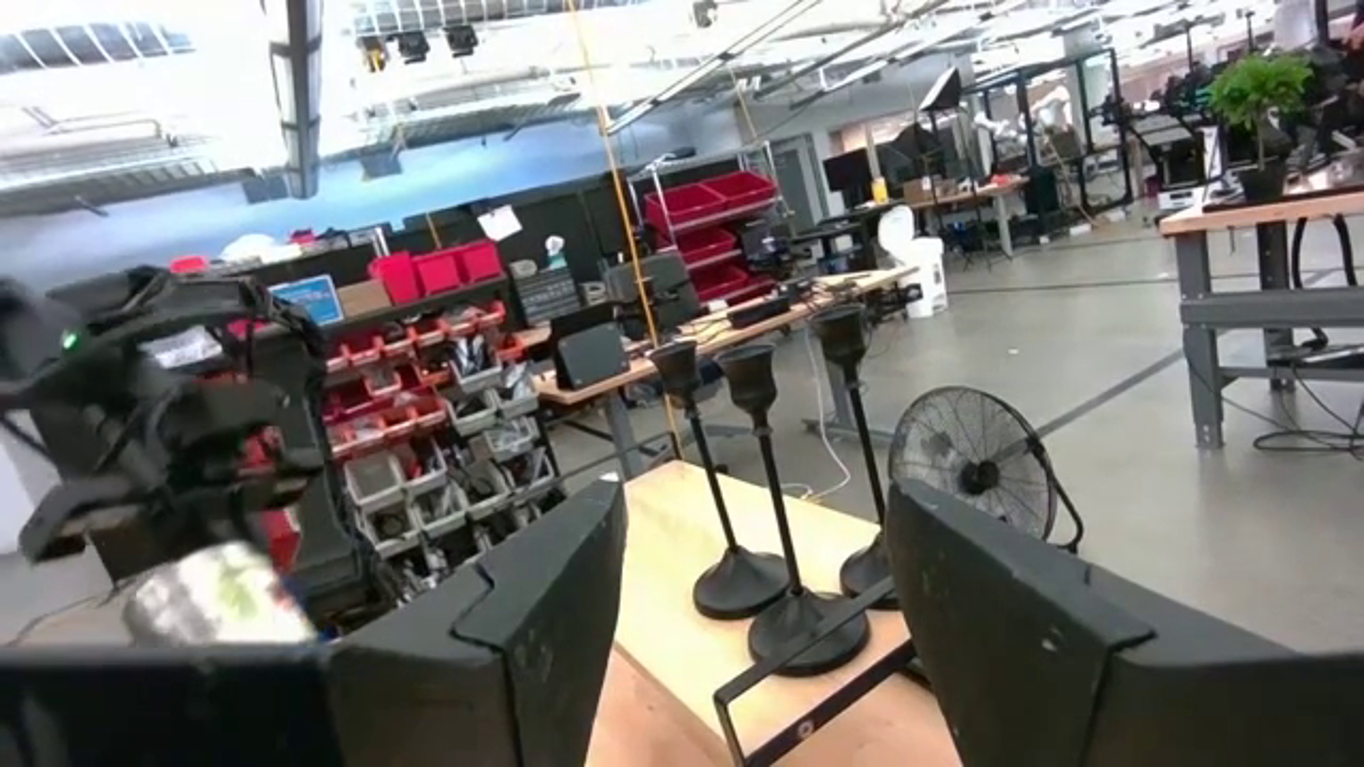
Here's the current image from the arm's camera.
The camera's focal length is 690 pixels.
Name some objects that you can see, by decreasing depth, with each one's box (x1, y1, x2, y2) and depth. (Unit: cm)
black monitor: [823, 149, 874, 196], 513.5 cm
red storage bin: [701, 170, 778, 209], 486.7 cm
red storage bin: [646, 183, 727, 232], 478.7 cm
red storage bin: [676, 228, 737, 264], 464.8 cm
red storage bin: [693, 264, 748, 303], 440.6 cm
wooden workbench: [535, 268, 914, 407], 270.4 cm
red storage bin: [452, 241, 503, 283], 239.5 cm
red storage bin: [413, 249, 462, 296], 231.3 cm
red storage bin: [369, 251, 422, 305], 225.5 cm
cardboard box: [337, 279, 392, 317], 220.9 cm
wooden workbench: [1159, 173, 1364, 450], 219.8 cm
black fan: [889, 386, 1085, 552], 200.5 cm
green potted plant: [1211, 53, 1311, 202], 196.1 cm
black candlestick holder: [650, 341, 786, 620], 44.6 cm
wooden workbench: [592, 462, 959, 767], 40.6 cm
black candlestick holder: [716, 345, 870, 675], 38.5 cm
black candlestick holder: [810, 305, 897, 609], 37.7 cm

